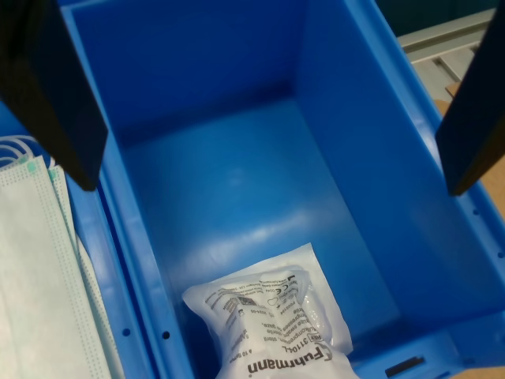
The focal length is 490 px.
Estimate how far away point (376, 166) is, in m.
0.276
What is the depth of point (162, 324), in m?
0.184
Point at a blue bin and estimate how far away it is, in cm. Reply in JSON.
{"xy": [272, 124], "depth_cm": 35.8}
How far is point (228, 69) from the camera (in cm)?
32.8
